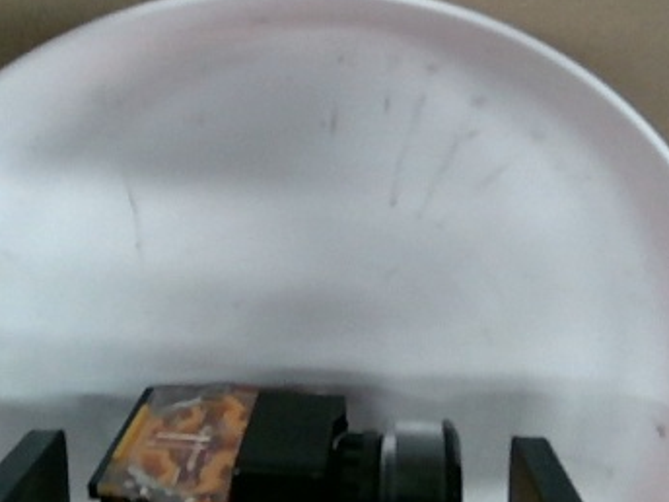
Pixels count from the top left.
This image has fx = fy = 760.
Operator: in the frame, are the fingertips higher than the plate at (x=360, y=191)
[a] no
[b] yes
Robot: a
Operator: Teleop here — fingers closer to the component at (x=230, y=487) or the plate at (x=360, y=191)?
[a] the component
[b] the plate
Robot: a
